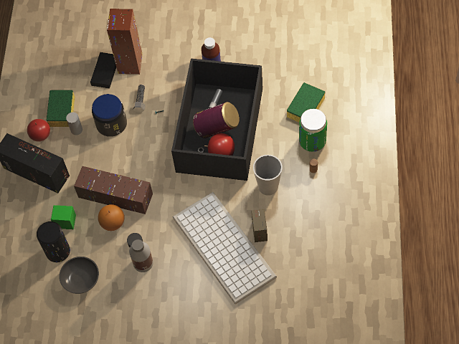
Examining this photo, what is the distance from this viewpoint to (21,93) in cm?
300.2

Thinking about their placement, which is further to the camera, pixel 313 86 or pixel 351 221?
pixel 313 86

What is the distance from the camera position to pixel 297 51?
9.923ft

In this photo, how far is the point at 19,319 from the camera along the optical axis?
2668 millimetres

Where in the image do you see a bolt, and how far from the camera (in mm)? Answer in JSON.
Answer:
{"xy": [139, 99], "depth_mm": 2942}

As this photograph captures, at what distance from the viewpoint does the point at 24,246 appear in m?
2.768

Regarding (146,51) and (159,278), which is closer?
(159,278)

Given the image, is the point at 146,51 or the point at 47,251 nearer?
the point at 47,251

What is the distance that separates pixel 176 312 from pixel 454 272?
109.6 centimetres

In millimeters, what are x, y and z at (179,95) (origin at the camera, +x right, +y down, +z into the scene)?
(-143, -219, 2971)

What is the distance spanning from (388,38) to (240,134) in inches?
21.13

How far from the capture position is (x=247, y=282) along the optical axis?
2.670 m

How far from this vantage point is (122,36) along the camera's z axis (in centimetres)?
285.0

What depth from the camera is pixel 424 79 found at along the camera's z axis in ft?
12.114

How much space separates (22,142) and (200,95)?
0.522 metres

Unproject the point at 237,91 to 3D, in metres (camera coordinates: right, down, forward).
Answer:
(0.022, -0.231, 2.965)

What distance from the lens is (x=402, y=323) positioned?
8.570 feet

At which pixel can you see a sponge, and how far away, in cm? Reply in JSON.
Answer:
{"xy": [305, 101], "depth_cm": 289.7}

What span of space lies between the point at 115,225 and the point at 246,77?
56.7 cm
